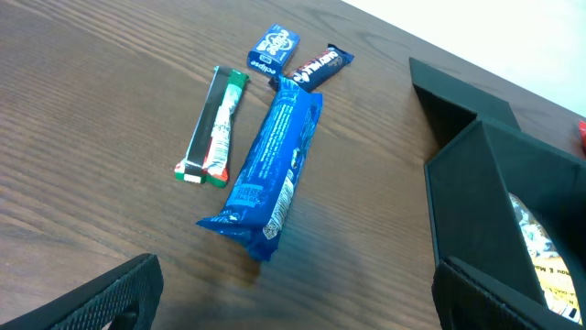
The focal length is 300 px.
> Do I correct left or right to get aligned with the small blue packet at (249,220)?
Left for the small blue packet at (249,220).
> By how much should the gripper move forward to bring its tips level with the small blue packet at (249,220)? Give it in mm.
It's 81 millimetres.
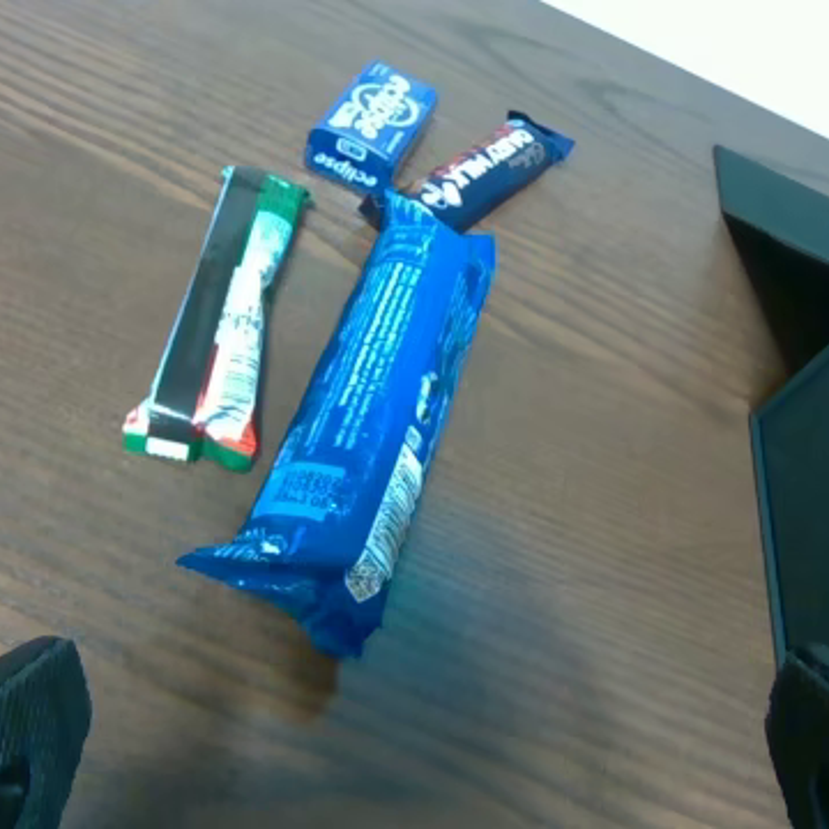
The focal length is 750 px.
> Do I correct left or right to get aligned with the long blue packet at (312,551)?
Left for the long blue packet at (312,551).
> By how much should the gripper move forward to bring its tips level with the long blue packet at (312,551)? Give it in mm.
It's 81 millimetres.
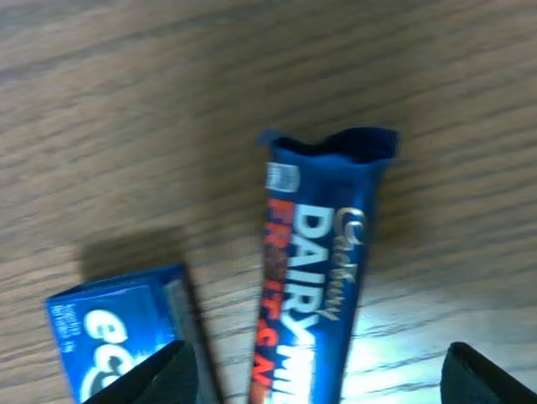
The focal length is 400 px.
> By how much should the gripper move forward to bring its tips level with the Cadbury bar at (325,173)? Give it in mm.
It's 31 millimetres.
